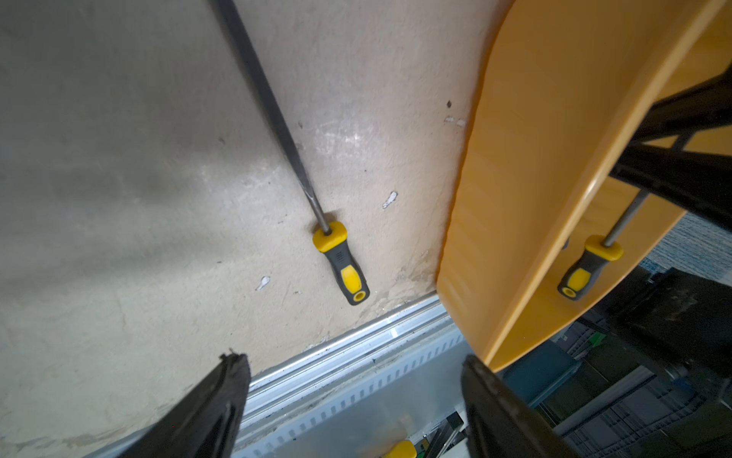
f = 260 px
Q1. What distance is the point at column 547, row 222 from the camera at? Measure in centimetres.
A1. 9.3

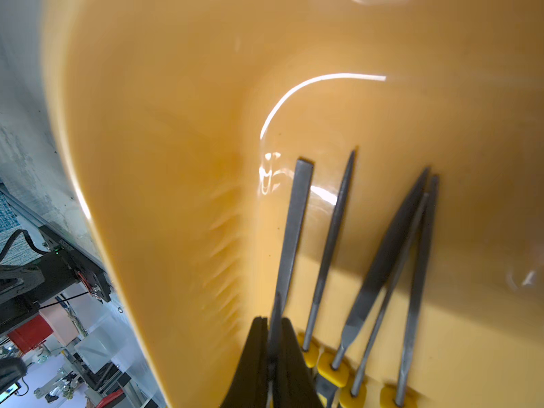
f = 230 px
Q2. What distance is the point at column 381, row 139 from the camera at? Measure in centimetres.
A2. 7.5

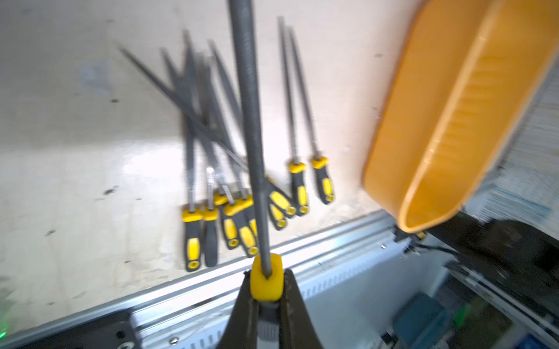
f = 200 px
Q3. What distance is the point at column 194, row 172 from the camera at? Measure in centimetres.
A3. 15.9

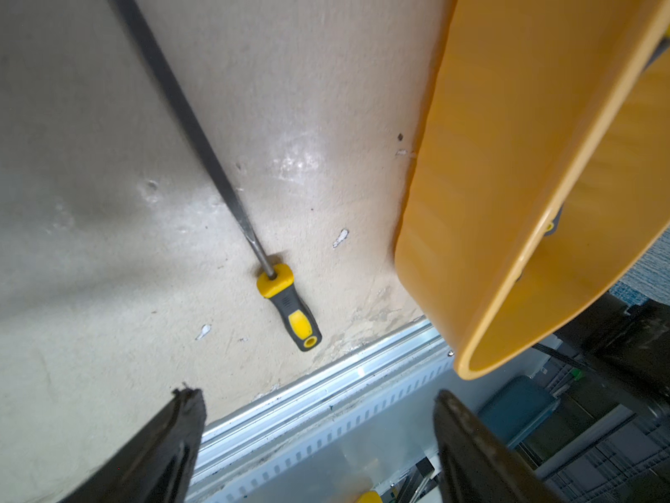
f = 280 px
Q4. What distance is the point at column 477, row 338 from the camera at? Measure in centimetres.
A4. 11.6

